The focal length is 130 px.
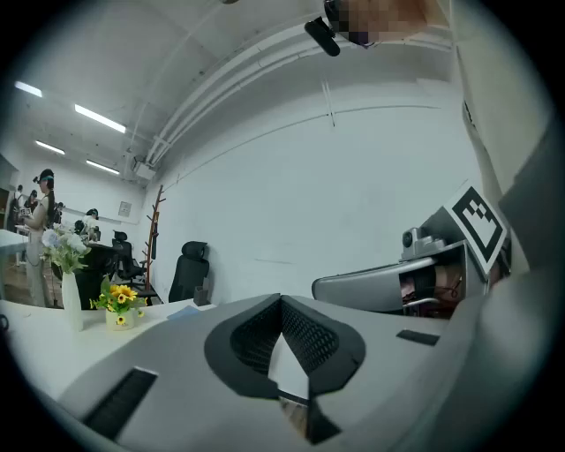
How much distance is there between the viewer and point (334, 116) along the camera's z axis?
795mm

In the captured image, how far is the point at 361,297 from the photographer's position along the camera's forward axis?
0.082m

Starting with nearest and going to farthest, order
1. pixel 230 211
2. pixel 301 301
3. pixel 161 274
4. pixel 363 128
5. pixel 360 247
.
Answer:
pixel 301 301 < pixel 360 247 < pixel 363 128 < pixel 230 211 < pixel 161 274

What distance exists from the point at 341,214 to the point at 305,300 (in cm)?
66.0

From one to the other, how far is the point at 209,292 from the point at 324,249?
1046 millimetres

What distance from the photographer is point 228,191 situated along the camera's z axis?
44.55 inches

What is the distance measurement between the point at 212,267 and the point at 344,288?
1.205 metres

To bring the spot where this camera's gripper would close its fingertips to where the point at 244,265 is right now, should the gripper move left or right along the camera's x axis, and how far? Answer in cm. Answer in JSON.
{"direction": "left", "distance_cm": 27.2}

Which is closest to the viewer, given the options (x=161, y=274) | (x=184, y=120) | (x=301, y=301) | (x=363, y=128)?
(x=301, y=301)

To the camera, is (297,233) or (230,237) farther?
(230,237)

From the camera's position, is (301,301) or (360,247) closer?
(301,301)

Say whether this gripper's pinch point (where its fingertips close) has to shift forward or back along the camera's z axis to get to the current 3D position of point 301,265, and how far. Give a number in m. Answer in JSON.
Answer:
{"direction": "forward", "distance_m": 0.608}

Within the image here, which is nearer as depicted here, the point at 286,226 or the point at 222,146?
the point at 286,226

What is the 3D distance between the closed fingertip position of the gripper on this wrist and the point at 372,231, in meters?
0.655

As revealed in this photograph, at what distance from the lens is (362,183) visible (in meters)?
0.650

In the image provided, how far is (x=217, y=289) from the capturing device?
0.979 m

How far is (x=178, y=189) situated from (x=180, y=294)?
5.445ft

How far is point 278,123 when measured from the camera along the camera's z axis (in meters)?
1.027

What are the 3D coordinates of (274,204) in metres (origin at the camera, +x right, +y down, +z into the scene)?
(-0.057, -0.145, 0.875)

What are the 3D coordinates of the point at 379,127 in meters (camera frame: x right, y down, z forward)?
(0.638, -0.653, 0.640)

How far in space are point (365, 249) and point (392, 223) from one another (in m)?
0.190

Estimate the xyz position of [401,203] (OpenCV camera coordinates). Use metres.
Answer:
(0.612, -0.116, 0.545)

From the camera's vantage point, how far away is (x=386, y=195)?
586 mm

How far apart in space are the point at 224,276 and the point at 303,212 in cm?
77.8

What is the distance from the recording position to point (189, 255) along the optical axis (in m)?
1.054

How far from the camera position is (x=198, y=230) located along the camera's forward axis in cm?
125.3

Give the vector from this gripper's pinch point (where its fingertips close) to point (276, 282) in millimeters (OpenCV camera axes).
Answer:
(-43, 290, 651)
